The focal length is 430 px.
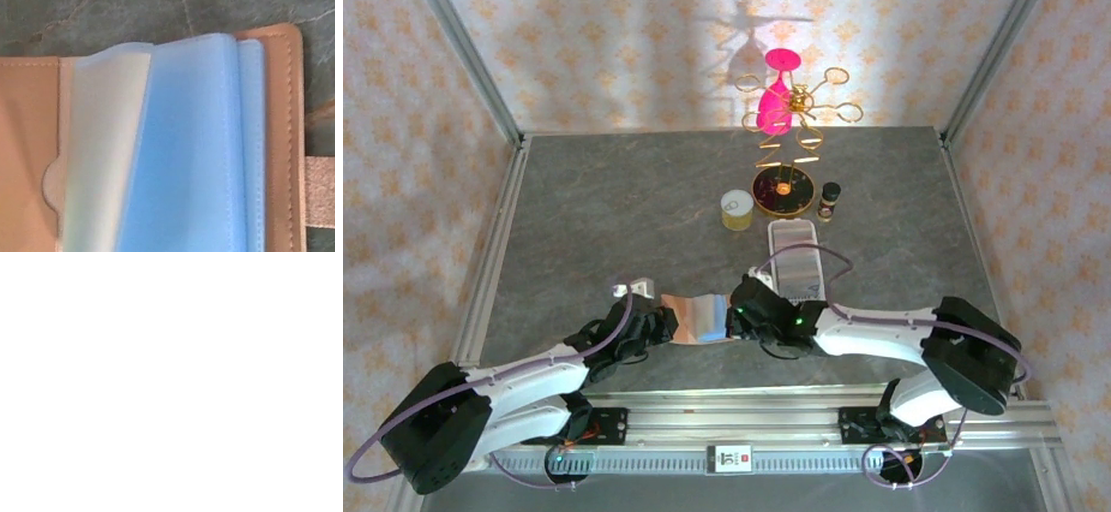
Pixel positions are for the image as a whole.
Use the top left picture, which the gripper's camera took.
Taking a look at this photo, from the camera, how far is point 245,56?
0.14m

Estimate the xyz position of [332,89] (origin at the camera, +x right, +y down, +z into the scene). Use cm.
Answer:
(5.1, -1.1, 12.9)

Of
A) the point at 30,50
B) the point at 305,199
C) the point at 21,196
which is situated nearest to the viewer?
the point at 305,199

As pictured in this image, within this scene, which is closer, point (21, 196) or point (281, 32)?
point (281, 32)

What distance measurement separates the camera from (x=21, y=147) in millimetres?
176

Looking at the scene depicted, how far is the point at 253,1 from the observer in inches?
5.78

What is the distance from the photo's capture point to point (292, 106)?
5.14 inches

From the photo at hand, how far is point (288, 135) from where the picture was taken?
0.427ft

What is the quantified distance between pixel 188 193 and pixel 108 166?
26 mm

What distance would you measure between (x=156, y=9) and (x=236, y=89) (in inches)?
2.21

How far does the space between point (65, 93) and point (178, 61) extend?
0.06 meters

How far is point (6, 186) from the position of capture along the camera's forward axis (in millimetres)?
174

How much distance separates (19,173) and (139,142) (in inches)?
2.65

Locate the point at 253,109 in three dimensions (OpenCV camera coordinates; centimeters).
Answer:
(2.7, -0.5, 13.2)

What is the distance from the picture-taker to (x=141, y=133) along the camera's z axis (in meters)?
0.13

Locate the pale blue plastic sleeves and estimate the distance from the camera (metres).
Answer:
(199, 162), 0.136 metres

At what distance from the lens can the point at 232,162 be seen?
0.13 metres

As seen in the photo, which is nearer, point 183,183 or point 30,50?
point 183,183
